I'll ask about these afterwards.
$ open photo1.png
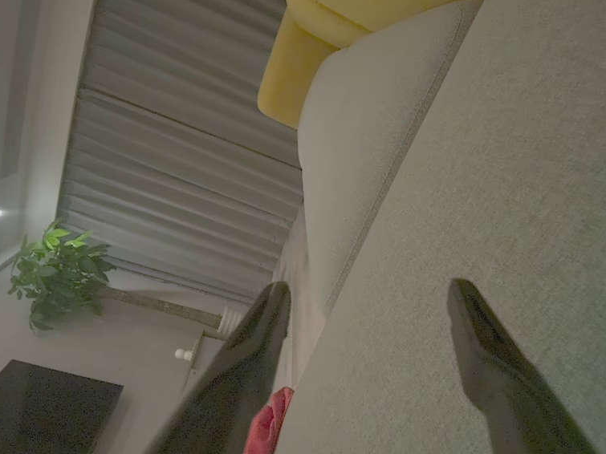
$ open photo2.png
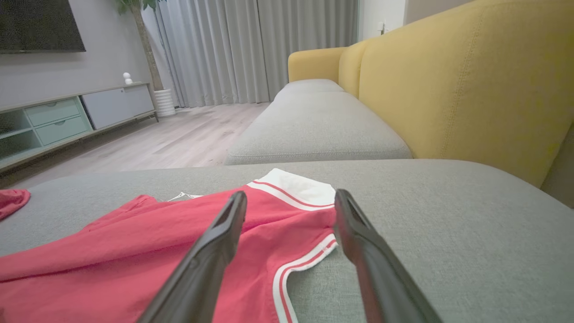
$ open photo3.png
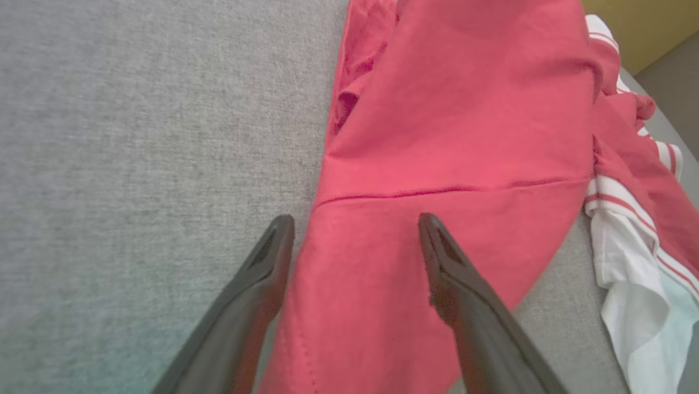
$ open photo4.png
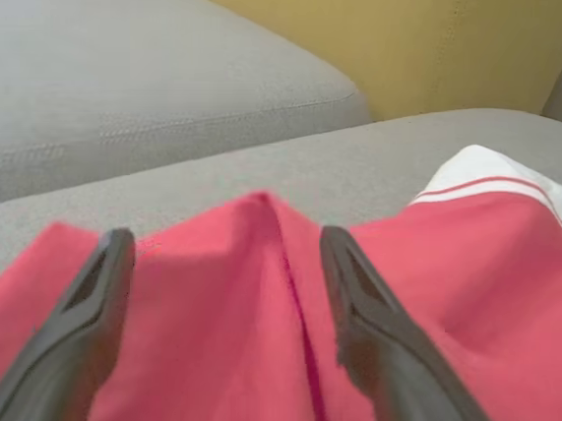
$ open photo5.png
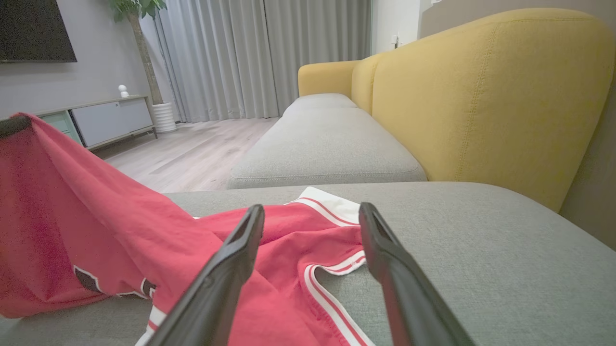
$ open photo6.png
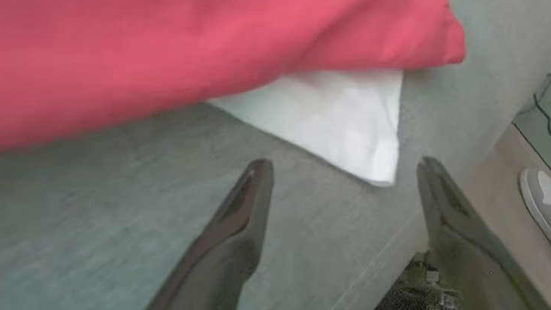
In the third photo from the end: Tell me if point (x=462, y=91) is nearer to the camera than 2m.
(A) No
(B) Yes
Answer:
B
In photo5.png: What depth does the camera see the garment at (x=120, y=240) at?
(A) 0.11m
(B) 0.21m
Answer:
B
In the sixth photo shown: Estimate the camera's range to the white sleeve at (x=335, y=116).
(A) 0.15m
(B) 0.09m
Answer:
A
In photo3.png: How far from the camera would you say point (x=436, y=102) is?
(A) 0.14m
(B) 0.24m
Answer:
A
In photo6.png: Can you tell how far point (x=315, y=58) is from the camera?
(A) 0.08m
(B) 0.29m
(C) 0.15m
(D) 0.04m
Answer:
C
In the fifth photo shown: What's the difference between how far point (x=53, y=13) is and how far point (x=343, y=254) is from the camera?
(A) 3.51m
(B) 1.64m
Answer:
B
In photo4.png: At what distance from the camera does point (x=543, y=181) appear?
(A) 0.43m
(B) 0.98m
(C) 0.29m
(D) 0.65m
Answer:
C
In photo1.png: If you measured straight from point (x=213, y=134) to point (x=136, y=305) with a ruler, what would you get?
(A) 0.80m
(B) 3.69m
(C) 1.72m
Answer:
C
